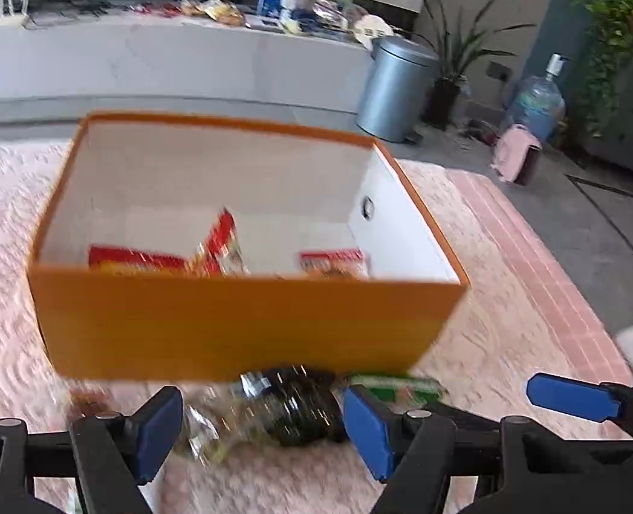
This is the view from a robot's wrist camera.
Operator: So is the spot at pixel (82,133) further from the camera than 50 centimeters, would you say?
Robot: no
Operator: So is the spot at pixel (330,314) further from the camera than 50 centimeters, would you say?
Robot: no
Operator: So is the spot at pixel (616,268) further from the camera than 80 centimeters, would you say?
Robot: yes
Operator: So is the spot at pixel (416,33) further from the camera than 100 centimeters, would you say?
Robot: yes
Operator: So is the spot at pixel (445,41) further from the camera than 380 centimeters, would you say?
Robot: no
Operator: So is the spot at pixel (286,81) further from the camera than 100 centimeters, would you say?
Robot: yes
